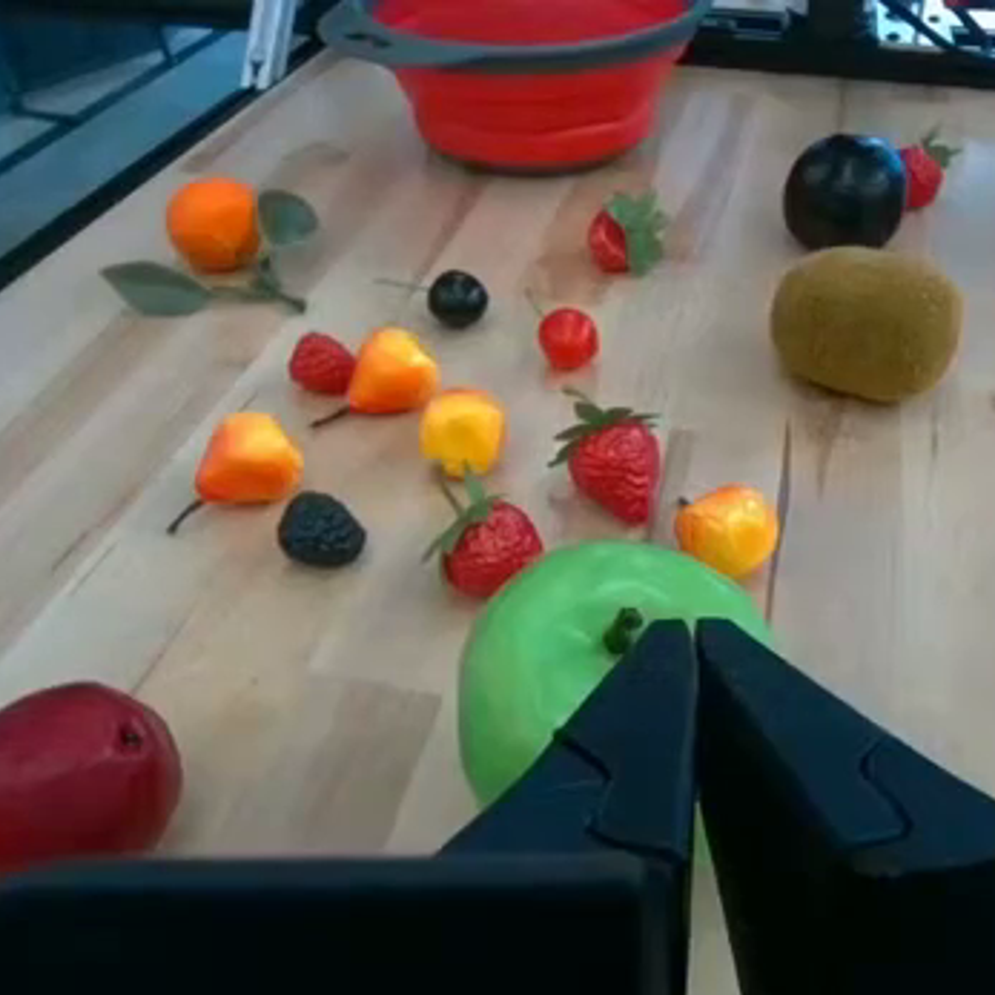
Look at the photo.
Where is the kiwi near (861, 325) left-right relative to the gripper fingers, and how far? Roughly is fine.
Just about 3 in right.

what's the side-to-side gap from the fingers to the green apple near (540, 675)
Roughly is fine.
Looks like 1 in left.

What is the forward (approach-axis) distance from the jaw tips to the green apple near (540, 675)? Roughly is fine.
That'd be 3 in.

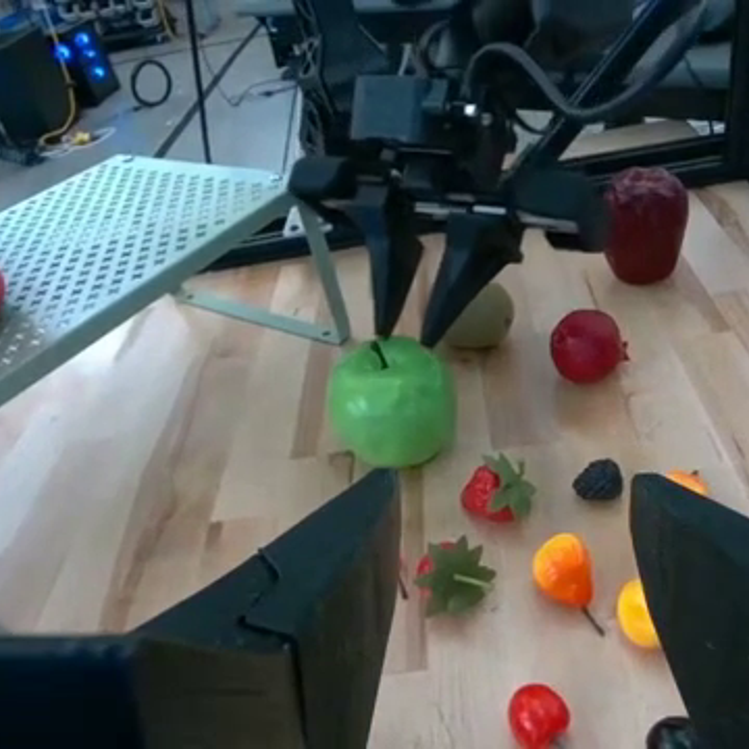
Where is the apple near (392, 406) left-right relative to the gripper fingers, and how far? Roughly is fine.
Just about 2 in left.

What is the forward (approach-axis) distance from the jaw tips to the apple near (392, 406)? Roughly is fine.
That'd be 10 in.

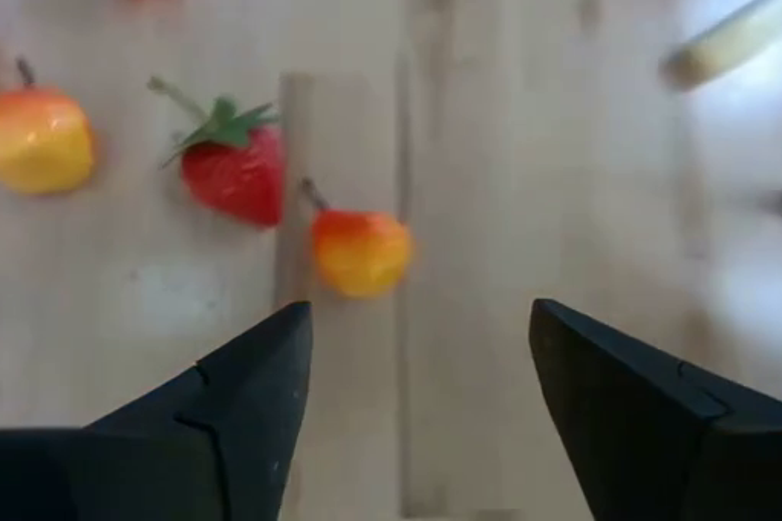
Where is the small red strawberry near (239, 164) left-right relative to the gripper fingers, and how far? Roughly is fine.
Just about 2 in left.

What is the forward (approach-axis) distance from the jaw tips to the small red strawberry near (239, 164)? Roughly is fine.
That'd be 2 in.

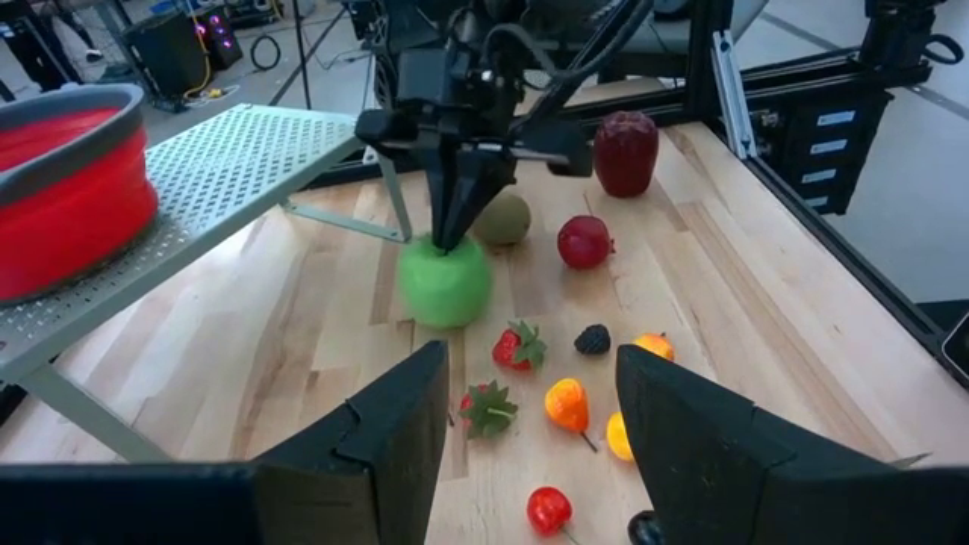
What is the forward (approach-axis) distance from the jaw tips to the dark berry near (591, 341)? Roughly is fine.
That'd be 9 in.

